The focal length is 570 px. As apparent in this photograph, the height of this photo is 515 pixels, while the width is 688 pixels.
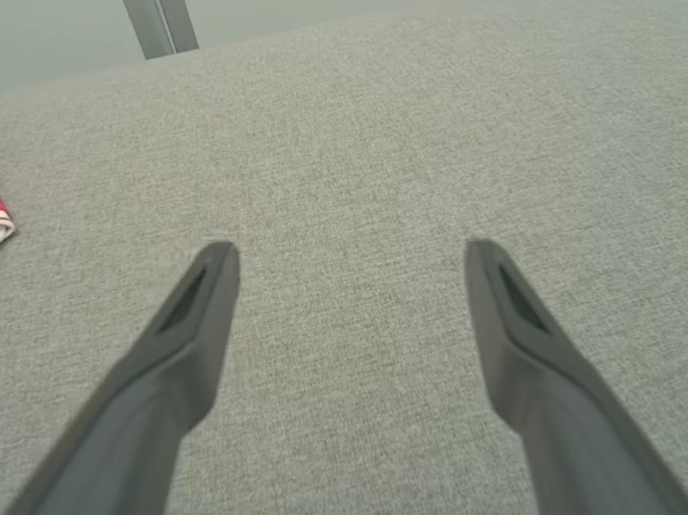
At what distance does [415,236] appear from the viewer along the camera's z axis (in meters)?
0.246

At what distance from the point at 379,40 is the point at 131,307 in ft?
0.849

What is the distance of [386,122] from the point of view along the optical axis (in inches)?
12.21

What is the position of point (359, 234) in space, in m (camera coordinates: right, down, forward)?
(0.006, -0.010, 0.250)

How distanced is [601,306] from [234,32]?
62.3 centimetres

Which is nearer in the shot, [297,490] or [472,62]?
[297,490]

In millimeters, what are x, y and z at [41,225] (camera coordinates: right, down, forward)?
(-152, -16, 279)

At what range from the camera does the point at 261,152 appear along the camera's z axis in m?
0.303

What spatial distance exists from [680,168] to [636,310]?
0.305 ft

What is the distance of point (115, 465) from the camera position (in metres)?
0.069

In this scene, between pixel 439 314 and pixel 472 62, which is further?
pixel 472 62

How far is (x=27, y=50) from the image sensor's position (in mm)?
670

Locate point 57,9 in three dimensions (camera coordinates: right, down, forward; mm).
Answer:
(-344, -297, 647)

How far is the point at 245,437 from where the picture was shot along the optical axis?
19.2cm

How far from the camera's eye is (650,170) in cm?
26.3

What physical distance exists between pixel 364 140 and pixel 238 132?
75mm

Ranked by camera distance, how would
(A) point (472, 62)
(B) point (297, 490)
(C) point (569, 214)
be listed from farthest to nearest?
(A) point (472, 62) → (C) point (569, 214) → (B) point (297, 490)

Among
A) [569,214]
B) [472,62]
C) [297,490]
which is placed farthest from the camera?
[472,62]

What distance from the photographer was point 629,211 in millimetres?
246

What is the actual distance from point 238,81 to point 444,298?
227mm

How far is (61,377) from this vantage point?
0.705ft

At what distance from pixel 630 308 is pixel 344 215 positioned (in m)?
0.121
